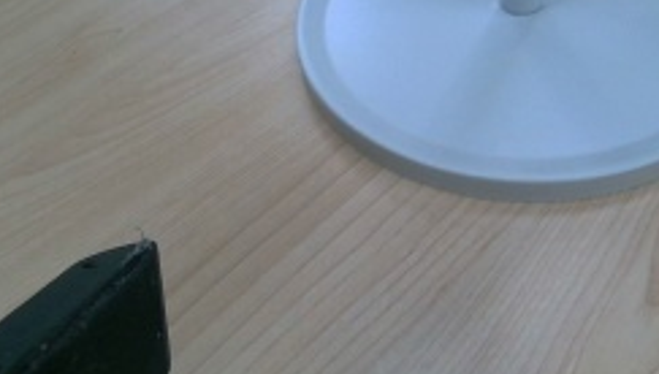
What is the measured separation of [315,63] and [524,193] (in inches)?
4.30

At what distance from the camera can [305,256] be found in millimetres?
216

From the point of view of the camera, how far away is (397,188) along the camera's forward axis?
22.8 centimetres

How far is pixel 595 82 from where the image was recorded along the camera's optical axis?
23.5 centimetres

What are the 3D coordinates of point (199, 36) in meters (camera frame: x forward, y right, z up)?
(0.307, -0.065, 0.075)

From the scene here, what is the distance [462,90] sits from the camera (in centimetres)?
24.1

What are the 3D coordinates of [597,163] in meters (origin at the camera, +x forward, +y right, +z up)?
(0.210, 0.099, 0.008)

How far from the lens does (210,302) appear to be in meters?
0.210

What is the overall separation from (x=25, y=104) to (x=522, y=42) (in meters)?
0.234

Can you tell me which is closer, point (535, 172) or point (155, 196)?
point (535, 172)

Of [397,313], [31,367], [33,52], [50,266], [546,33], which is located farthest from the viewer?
[33,52]

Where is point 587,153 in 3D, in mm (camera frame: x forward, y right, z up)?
(214, 96, 13)

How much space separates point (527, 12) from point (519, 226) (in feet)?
0.358

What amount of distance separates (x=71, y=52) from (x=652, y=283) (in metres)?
0.288

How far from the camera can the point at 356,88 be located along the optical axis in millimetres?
251

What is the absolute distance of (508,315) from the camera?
0.618ft

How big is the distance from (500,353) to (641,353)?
0.043m

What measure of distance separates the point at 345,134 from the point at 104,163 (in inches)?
4.16

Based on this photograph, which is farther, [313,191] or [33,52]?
[33,52]

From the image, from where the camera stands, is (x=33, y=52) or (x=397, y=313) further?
(x=33, y=52)

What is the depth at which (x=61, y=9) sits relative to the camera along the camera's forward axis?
1.119ft

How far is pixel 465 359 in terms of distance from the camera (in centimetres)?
18.2

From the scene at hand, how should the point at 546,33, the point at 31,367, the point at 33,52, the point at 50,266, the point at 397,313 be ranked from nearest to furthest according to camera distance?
the point at 31,367
the point at 397,313
the point at 50,266
the point at 546,33
the point at 33,52
